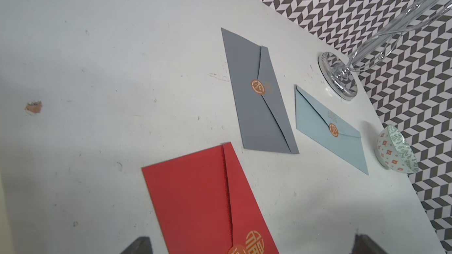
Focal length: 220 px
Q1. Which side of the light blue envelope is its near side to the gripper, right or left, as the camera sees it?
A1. left

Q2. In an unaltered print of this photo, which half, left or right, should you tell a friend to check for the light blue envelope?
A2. right

